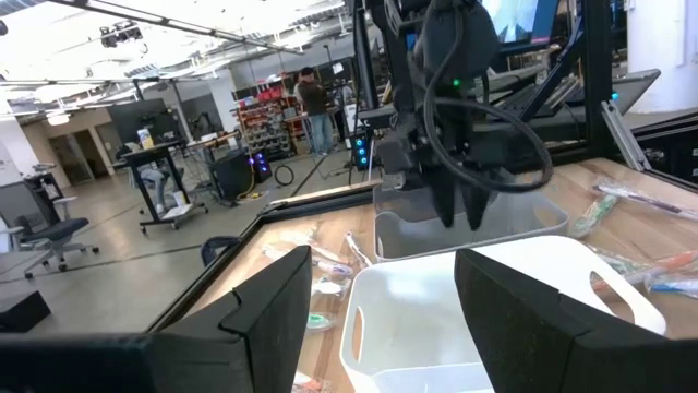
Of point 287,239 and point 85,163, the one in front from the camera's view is point 287,239.
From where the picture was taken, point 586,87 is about 0.66 m away.
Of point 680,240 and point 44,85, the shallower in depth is point 680,240.
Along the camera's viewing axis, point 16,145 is 4.20 m out.
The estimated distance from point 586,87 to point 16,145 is 5.73 m.
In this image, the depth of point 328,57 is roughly 4.75 m.
